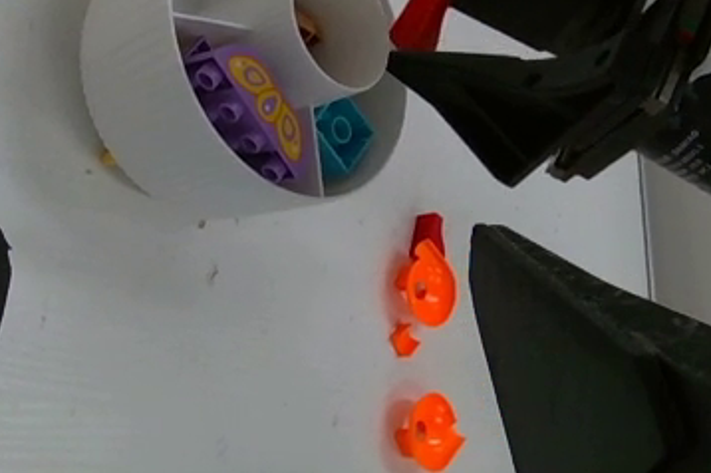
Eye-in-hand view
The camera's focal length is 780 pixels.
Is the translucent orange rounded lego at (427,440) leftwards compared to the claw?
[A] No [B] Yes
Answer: A
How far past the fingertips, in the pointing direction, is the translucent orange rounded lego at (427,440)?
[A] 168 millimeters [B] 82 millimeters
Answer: B
